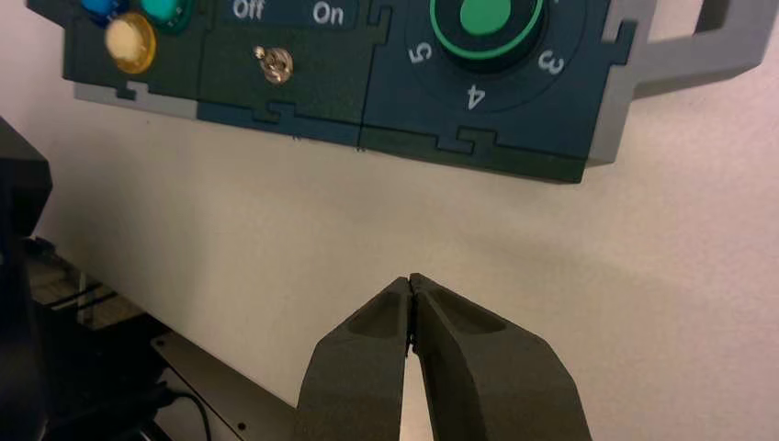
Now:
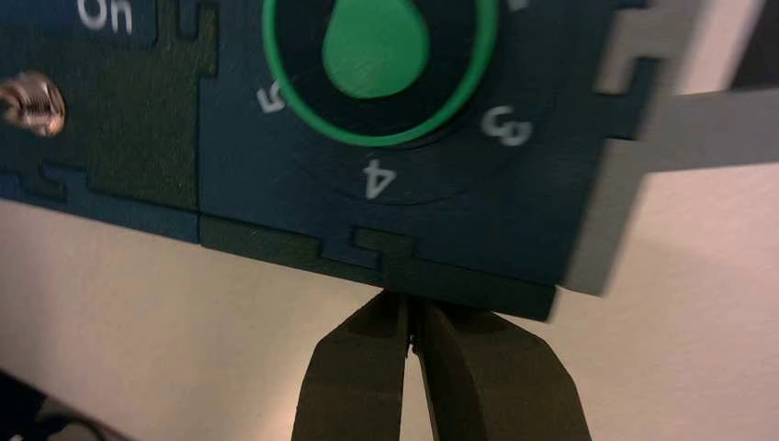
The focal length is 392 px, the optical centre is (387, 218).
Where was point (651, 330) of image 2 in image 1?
[686, 254]
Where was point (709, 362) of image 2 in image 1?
[741, 280]
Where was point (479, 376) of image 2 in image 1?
on the gripper
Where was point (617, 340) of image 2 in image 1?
[658, 265]
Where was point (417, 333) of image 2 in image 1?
on the gripper
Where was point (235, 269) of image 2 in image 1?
[345, 225]
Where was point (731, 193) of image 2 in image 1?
[732, 136]
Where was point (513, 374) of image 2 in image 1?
on the gripper
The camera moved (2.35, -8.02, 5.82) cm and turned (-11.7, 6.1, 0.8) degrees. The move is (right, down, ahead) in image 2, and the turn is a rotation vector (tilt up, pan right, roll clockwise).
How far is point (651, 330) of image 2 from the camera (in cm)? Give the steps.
Same point in image 1: (686, 254)
Lens distortion: small
With the camera's turn undone = (686, 254) rotated by (11.7, -6.1, -0.8) degrees = (625, 170)
Shift in y = 170 - 330 = -160 px
Pixels from centre = 170 - 218 = -48 px
Depth = (focal length * move down - pixels from centre * move ahead) / shift = (392 * (-8.02) - (-48) * 5.82) / (-160) = (-3143.84 - (-279.36)) / (-160) = -2864.48 / (-160) = 17.9 cm
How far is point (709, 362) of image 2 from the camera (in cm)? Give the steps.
Same point in image 1: (741, 280)
Lens distortion: small
With the camera's turn undone = (741, 280) rotated by (11.7, -6.1, -0.8) degrees = (669, 193)
Shift in y = 193 - 362 = -169 px
Pixels from centre = 193 - 218 = -25 px
Depth = (focal length * move down - pixels from centre * move ahead) / shift = (392 * (-8.02) - (-25) * 5.82) / (-169) = (-3143.84 - (-145.5)) / (-169) = -2998.34 / (-169) = 17.7 cm
